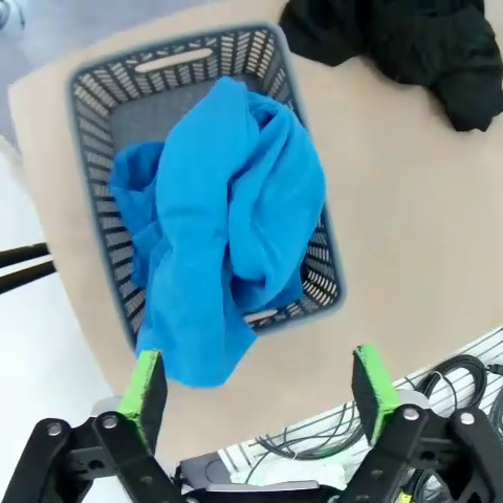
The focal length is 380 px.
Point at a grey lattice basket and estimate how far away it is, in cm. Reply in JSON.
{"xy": [129, 96], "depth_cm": 41.1}
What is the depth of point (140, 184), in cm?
37.6
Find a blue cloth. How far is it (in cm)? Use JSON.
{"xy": [220, 203], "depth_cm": 25.4}
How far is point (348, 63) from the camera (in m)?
0.467
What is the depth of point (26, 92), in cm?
40.1
